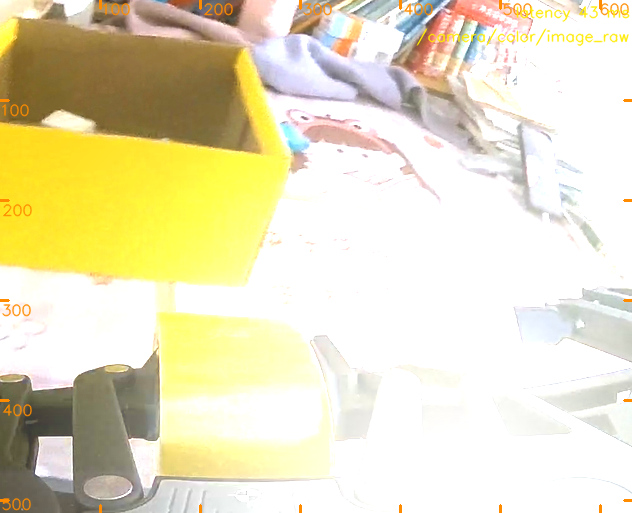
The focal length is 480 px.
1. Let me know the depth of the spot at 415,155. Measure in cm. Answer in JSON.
{"result_cm": 67.8}
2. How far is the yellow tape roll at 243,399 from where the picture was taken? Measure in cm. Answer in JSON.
{"result_cm": 8.8}
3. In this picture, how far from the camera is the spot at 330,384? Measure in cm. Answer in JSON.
{"result_cm": 9.7}
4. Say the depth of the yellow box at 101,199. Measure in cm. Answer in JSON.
{"result_cm": 27.4}
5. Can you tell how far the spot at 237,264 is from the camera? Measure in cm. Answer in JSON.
{"result_cm": 34.5}
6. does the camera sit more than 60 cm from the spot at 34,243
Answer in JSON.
{"result": false}
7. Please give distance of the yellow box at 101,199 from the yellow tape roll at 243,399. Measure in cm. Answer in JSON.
{"result_cm": 22.9}
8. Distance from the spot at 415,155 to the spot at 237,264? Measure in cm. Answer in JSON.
{"result_cm": 41.8}
